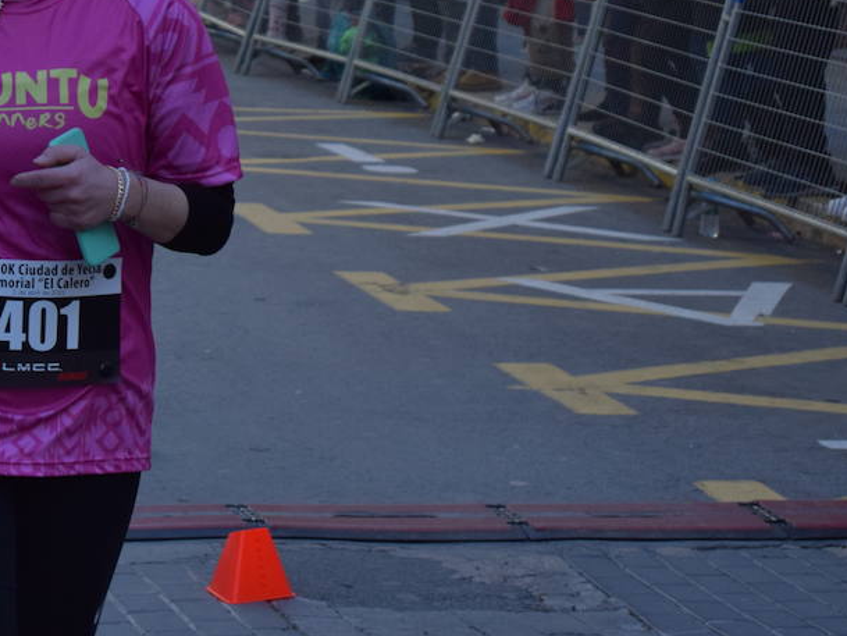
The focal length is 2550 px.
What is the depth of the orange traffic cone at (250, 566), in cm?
537.5
